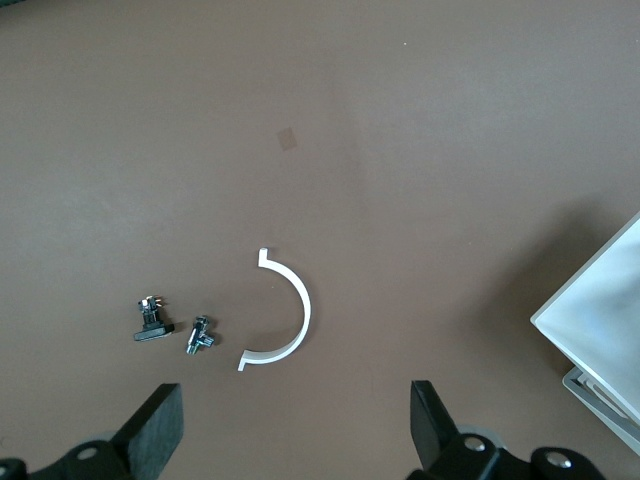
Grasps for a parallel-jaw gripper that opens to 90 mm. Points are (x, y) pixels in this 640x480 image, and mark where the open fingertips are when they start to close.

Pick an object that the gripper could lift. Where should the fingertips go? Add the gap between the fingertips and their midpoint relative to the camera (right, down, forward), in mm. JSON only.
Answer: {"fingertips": [[127, 332], [175, 315]], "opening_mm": 85, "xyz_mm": [-270, 125, 607]}

